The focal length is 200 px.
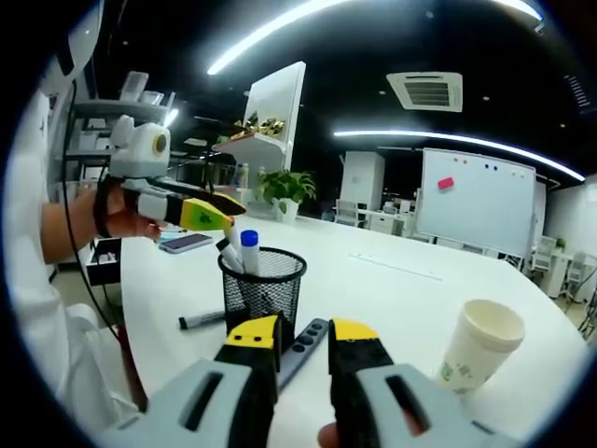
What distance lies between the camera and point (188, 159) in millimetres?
5611

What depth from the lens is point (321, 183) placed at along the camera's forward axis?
5.77 meters

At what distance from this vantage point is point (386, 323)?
247 mm

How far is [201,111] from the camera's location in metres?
3.35

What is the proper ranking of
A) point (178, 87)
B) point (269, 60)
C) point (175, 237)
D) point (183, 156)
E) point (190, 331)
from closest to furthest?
point (190, 331) → point (175, 237) → point (269, 60) → point (178, 87) → point (183, 156)

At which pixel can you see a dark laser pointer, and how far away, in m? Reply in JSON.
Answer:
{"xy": [302, 348], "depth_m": 0.179}

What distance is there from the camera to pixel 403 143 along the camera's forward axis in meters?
4.66

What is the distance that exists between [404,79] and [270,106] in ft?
5.43

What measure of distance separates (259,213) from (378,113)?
3.18 meters

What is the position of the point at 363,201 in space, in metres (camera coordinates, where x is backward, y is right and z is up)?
(-5.705, 1.673, 0.705)

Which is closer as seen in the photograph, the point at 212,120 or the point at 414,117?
the point at 212,120

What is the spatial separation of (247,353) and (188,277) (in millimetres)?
306

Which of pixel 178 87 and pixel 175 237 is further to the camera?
pixel 178 87

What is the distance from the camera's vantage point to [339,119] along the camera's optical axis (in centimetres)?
370.7

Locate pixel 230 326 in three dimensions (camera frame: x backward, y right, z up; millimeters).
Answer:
(-171, -79, -104)

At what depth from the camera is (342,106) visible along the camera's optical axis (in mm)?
3113

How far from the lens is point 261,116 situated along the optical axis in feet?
5.15

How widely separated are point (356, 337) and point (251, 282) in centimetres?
9.6
